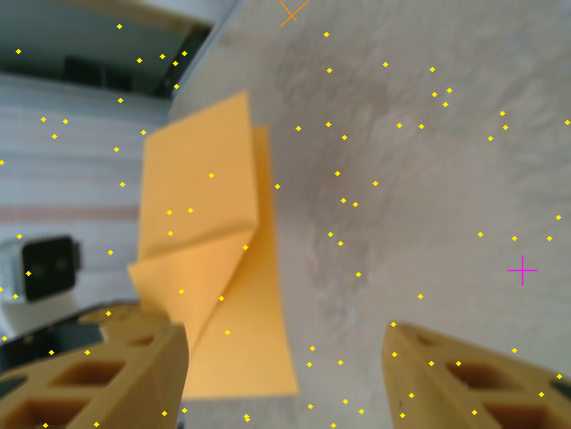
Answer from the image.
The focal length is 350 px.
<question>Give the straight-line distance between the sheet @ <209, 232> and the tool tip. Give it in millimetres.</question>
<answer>140 mm</answer>
